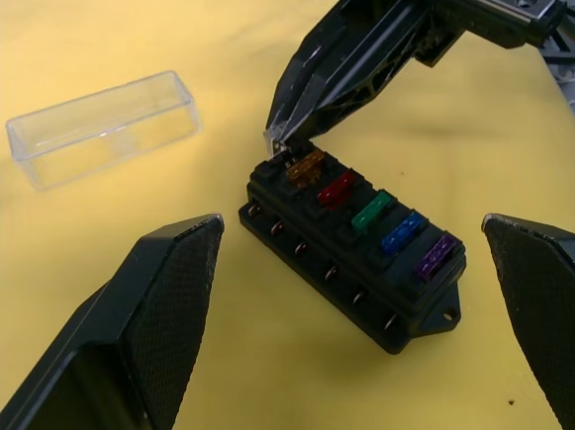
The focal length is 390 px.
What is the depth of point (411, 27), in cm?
14.6
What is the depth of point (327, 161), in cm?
17.7
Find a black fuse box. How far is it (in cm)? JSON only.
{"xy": [333, 226], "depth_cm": 16.0}
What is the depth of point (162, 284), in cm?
6.8
